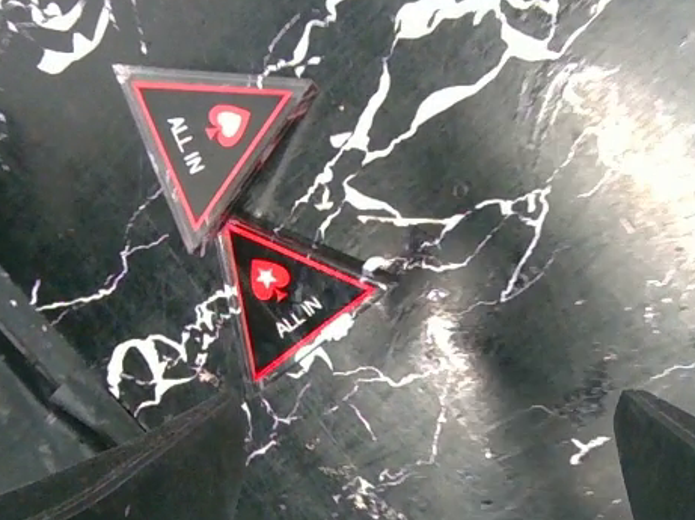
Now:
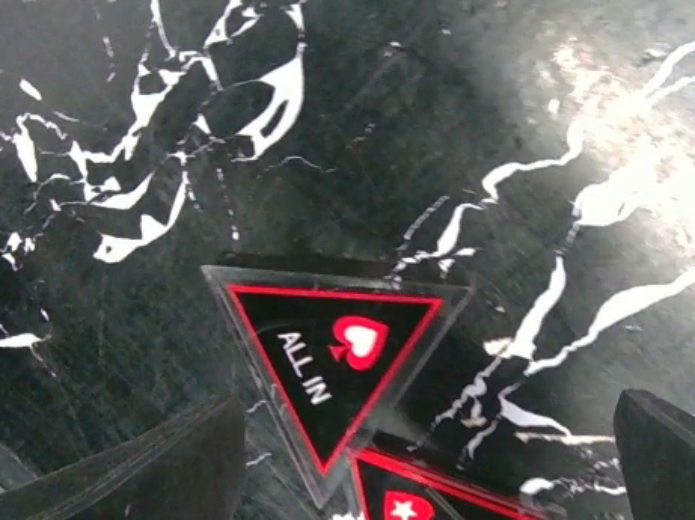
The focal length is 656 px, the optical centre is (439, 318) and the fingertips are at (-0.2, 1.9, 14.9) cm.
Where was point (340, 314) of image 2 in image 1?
[214, 103]
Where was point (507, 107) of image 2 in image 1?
out of view
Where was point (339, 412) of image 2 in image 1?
[211, 181]
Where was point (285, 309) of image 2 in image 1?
[174, 101]
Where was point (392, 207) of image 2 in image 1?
[259, 24]
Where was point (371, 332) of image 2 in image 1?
[237, 117]
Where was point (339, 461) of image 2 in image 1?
[211, 223]
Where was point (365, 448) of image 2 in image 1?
[237, 223]
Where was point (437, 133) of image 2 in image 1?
out of view
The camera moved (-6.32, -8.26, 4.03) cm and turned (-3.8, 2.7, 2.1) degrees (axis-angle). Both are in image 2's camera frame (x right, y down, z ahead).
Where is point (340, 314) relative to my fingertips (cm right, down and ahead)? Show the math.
Same point in image 1: (214, 103)
Lens distortion: small
With the camera's turn undone = (214, 103) rotated by (3.8, -2.7, -2.1) degrees = (164, 59)
Parallax in y = 59 − 314 = -255 px
Pixels from centre = 59 − 318 = -259 px
Depth = (focal length × move down − pixels from centre × move ahead) / parallax = (656 × (-8.26) − (-259) × 4.03) / (-255) = (-5418.56 − (-1043.77)) / (-255) = -4374.79 / (-255) = 17.2 cm
Right of the camera = (x − centre x) × depth / focal length = (340 − 439) × 17.2 / 656 = -2.6 cm
Down from the camera = (y − centre y) × depth / focal length = (314 − 318) × 17.2 / 656 = -0.1 cm
Offset = (right, down, depth) − fingertips = (-2.6, -0.1, 17.2) − (-0.2, 1.9, 14.9) = (-2.4, -2.0, 2.3) cm
Would the fingertips close on that exact spot? no
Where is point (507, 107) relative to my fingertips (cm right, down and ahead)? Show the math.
Same point in image 1: out of view, so can't triangulate
Estimated depth ≈ 16.2 cm
Right of the camera = (x − centre x) × depth / focal length = (507 − 439) × 16.2 / 656 = 1.7 cm
Down from the camera = (y − centre y) × depth / focal length = (107 − 318) × 16.2 / 656 = -5.2 cm
Offset = (right, down, depth) − fingertips = (1.7, -5.2, 16.2) − (-0.2, 1.9, 14.9) = (1.9, -7.1, 1.3) cm
Would the fingertips close on that exact spot? no
